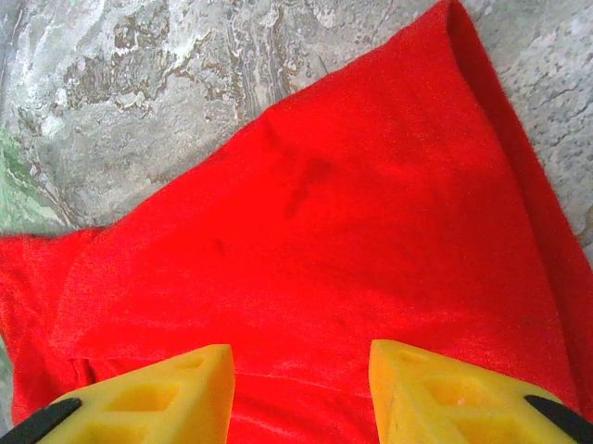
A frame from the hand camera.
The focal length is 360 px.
The spot at 118,70 appears at a camera distance of 20.1 cm.
The range from the camera to the spot at 469,101 is 9.9 cm.
Comparing how far the spot at 100,135 and the spot at 322,142 are from the camera, the nearer is the spot at 322,142.
From the spot at 267,408 to the spot at 118,70 it is 20.1 cm.
Weighing the spot at 267,408 against the spot at 330,302 for camera distance, the nearer is the spot at 330,302.
The actual distance between the spot at 100,135 and the spot at 322,142 is close to 17.2 cm.
